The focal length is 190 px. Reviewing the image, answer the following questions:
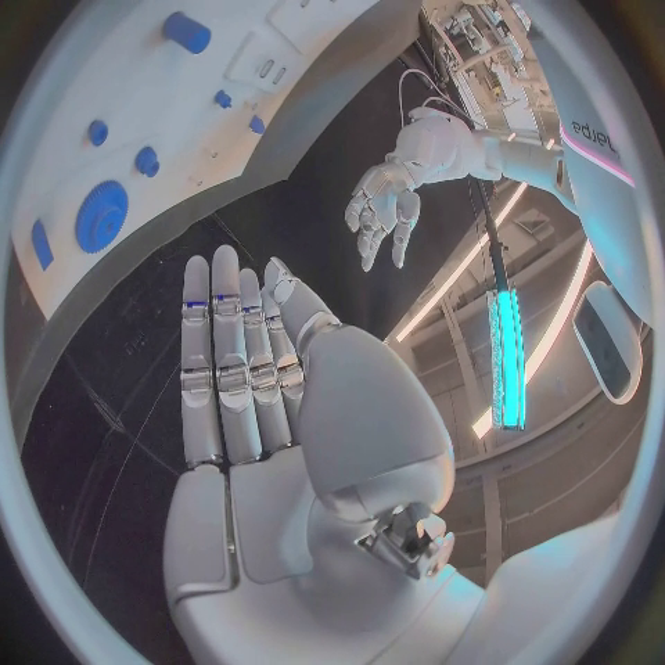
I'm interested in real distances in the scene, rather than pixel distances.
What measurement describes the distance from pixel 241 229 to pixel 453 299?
11.009 feet

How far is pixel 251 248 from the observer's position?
90.4 cm

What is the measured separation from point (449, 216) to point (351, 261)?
31.31 inches

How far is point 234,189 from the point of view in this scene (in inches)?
13.98

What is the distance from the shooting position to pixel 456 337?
2191mm

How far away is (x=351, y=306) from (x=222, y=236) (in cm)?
85.6

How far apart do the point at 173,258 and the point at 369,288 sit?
110.5 cm

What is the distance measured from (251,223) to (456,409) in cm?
293.2

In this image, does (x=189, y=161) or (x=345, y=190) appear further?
(x=345, y=190)

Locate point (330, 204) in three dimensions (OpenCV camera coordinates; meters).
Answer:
(0.025, -0.535, 0.897)

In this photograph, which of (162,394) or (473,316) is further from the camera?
(473,316)

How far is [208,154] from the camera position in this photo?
0.621ft

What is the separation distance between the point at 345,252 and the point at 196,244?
794mm

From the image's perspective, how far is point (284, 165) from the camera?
0.527 meters

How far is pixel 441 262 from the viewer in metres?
1.220

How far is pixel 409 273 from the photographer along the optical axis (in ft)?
3.999

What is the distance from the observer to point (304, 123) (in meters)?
0.370

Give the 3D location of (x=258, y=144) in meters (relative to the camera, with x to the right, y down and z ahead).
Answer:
(-0.134, -0.299, 0.288)

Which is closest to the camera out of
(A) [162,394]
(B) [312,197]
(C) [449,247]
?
(A) [162,394]

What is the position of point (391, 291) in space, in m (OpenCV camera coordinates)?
(0.464, -0.225, 1.260)

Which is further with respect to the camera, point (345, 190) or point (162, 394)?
point (345, 190)

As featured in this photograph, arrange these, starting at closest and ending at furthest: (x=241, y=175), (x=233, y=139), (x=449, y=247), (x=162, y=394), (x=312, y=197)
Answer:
1. (x=233, y=139)
2. (x=241, y=175)
3. (x=162, y=394)
4. (x=312, y=197)
5. (x=449, y=247)

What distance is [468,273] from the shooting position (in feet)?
9.081
